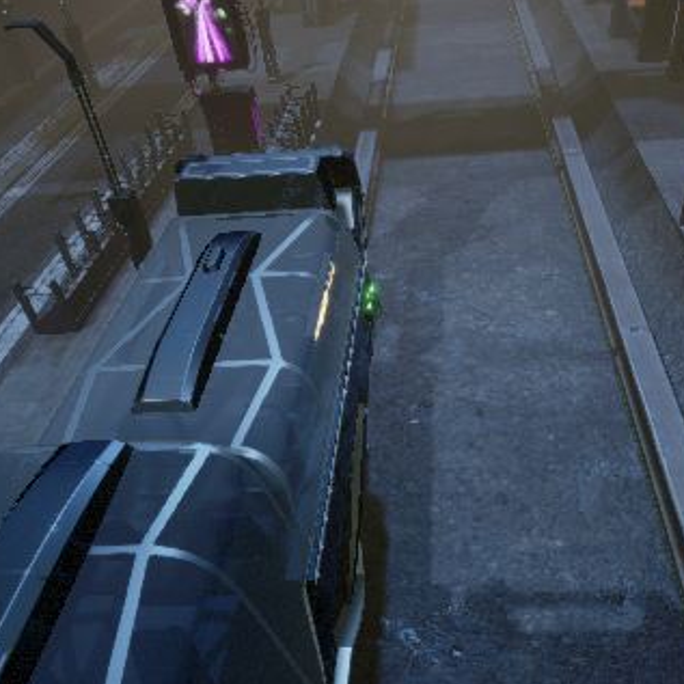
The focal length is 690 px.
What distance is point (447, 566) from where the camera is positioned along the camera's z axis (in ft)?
35.9

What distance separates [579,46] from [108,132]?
63.0ft

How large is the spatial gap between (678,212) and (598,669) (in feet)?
41.7

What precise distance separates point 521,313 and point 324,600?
38.9 ft

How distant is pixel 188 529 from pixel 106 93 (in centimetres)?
2859

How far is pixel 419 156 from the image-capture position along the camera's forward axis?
84.5 ft

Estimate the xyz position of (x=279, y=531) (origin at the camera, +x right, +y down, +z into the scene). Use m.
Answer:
(-0.67, 2.08, 7.29)

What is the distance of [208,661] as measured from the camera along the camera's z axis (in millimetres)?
5431

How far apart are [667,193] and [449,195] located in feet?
21.9

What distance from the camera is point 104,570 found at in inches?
283

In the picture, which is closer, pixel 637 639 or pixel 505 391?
pixel 637 639

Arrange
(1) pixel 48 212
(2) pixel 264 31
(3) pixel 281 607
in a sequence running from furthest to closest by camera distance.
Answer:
(2) pixel 264 31
(1) pixel 48 212
(3) pixel 281 607

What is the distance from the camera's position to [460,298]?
1776 centimetres

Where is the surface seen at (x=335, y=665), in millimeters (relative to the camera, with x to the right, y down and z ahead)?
(-75, 3332, 6634)

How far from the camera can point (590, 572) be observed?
34.2 ft

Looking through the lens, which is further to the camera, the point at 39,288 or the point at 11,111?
the point at 11,111

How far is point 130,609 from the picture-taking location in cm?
405

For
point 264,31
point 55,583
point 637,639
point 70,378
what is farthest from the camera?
point 264,31

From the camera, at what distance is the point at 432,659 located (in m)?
9.56

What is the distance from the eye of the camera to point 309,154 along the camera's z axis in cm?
1061

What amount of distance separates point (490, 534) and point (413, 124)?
20.5 meters

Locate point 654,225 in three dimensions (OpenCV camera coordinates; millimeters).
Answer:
(8220, -2914, 18310)

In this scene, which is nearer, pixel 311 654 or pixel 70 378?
pixel 311 654
